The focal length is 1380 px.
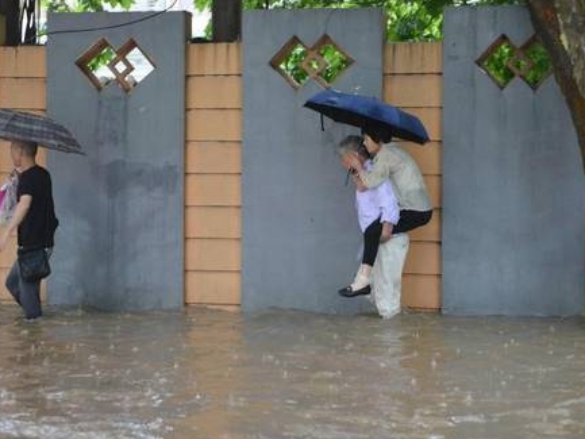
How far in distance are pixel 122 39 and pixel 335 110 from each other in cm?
212

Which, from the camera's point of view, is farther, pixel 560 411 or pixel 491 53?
pixel 491 53

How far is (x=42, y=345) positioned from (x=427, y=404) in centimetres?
338

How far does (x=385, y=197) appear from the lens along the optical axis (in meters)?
10.8

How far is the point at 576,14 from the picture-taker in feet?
33.5

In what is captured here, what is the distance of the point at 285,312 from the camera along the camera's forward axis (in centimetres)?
1145

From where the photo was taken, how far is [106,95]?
466 inches

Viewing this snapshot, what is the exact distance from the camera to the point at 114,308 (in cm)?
1178

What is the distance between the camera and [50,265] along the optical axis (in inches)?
470

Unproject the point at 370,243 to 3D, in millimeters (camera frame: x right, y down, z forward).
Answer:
(616, 191, 10807)

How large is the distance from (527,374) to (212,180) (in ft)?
13.3

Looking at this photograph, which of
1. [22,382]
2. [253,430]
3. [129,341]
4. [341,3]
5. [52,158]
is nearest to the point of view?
[253,430]

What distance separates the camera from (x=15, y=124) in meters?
10.8

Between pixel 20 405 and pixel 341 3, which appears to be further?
pixel 341 3

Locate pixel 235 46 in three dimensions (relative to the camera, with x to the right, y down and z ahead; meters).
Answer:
(-0.48, -1.47, 11.69)

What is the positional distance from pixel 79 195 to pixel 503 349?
13.7 ft

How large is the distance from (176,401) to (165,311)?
405cm

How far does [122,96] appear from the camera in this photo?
11.8m

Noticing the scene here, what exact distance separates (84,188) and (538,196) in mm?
3844

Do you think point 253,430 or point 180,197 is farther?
point 180,197

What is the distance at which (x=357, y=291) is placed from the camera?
10.8 m

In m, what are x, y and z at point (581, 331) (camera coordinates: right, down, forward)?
(2.18, 0.85, 10.32)

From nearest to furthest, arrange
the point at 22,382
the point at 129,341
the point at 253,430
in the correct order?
the point at 253,430 < the point at 22,382 < the point at 129,341
